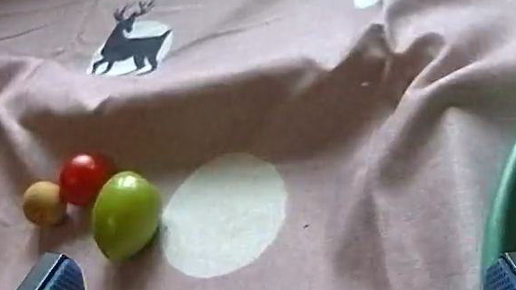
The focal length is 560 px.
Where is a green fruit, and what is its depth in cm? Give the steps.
Position in the image: (128, 205)
Opposite edges: (100, 191), (149, 241)
Size in pixels = √((149 - 100)² + (241 - 191)²) = 70 px
Real size ≈ 3.5 cm
Depth = focal length · real size / size in pixels = 560 · 3.5 / 70 = 28.0 cm
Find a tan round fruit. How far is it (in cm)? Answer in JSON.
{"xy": [43, 205], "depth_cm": 28.9}
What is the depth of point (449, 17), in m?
0.296
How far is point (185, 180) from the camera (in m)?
0.299
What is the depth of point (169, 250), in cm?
27.0
